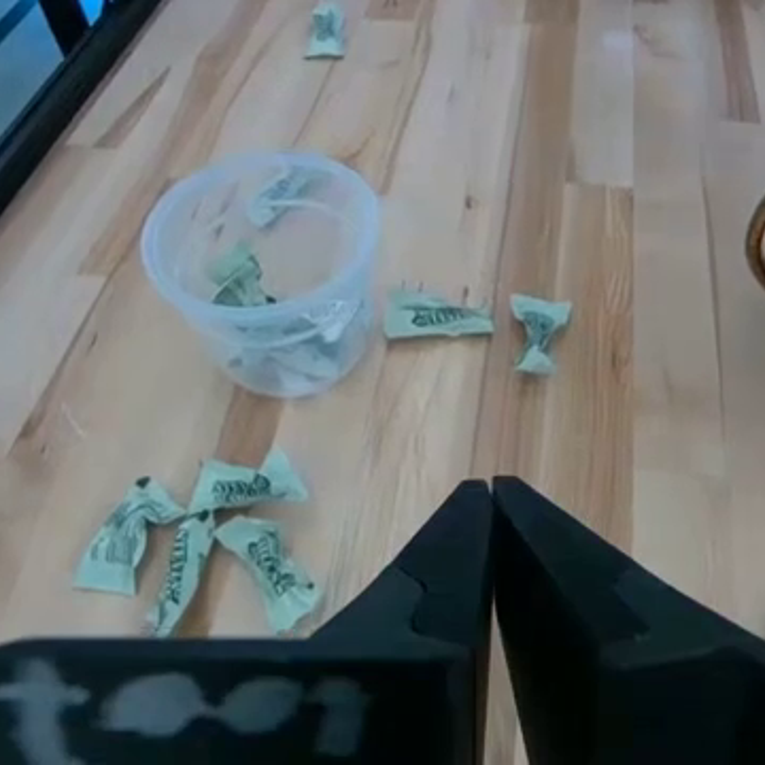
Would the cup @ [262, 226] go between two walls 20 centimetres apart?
Yes.
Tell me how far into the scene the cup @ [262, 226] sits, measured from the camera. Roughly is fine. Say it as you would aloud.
Thirty-five centimetres.
